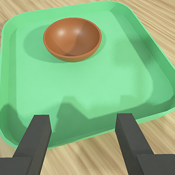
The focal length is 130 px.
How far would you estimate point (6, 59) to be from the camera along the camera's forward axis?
0.602 feet

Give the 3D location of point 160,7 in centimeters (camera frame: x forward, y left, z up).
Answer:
(27.2, -15.6, 17.2)

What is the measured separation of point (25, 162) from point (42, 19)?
246 mm

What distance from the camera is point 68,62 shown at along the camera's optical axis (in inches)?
7.60

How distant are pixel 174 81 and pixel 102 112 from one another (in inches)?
4.16

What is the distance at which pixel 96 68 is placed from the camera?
0.620 ft

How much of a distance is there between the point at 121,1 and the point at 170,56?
0.169 meters

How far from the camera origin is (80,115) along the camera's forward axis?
0.511 ft

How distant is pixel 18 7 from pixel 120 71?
0.255 m

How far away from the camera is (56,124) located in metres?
0.150

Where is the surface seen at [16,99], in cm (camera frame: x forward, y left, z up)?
(16.3, 9.2, -1.6)

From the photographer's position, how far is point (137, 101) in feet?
0.546

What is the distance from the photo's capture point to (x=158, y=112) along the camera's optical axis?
0.160m

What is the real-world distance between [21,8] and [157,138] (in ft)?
1.094

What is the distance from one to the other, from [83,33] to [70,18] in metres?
0.030

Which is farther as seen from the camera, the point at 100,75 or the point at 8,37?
the point at 8,37

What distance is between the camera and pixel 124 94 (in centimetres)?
17.0

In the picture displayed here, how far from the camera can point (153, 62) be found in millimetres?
197

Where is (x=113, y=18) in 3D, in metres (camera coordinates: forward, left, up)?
(0.247, -0.051, 0.134)
